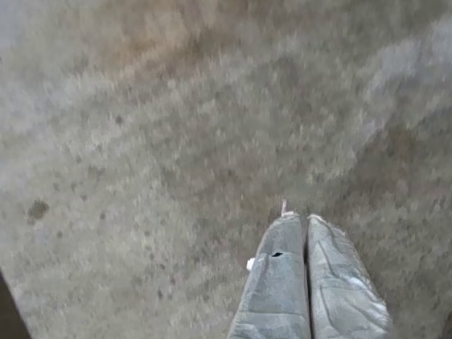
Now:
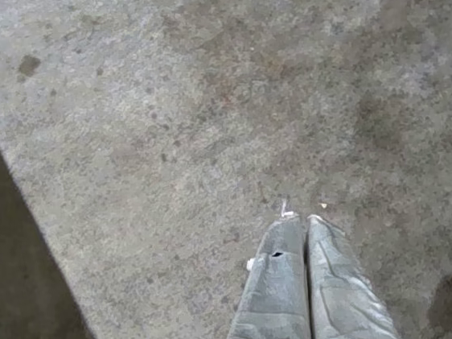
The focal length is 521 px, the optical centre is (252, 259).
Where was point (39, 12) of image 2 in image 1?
[49, 163]
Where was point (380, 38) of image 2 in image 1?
[357, 187]
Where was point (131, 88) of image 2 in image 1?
[131, 230]
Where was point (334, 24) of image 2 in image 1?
[316, 175]
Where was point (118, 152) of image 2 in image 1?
[118, 289]
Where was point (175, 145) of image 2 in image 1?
[171, 283]
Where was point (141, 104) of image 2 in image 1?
[140, 245]
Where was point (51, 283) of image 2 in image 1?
out of view
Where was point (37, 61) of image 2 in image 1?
[46, 206]
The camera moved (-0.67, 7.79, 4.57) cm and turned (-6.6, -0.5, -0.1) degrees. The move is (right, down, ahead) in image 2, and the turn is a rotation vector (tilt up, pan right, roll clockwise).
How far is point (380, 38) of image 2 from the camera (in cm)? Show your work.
Match in image 1: (357, 187)
Lens distortion: small
Corrected for the turn = (357, 187) rotated by (6.6, 0.5, 0.1) degrees = (364, 125)
Parallax in y = 125 - 38 = 87 px
Pixels from centre = 125 - 259 = -134 px
Depth = (focal length * move down - pixels from centre * move ahead) / parallax = (521 * 7.79 - (-134) * 4.57) / 87 = (4058.59 - (-612.38)) / 87 = 4670.97 / 87 = 53.7 cm
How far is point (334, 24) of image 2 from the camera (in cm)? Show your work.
Match in image 1: (316, 175)
Lens distortion: small
Corrected for the turn = (316, 175) rotated by (6.6, 0.5, 0.1) degrees = (323, 112)
Parallax in y = 112 - 24 = 88 px
Pixels from centre = 112 - 259 = -147 px
Depth = (focal length * move down - pixels from centre * move ahead) / parallax = (521 * 7.79 - (-147) * 4.57) / 88 = (4058.59 - (-671.79)) / 88 = 4730.38 / 88 = 53.8 cm
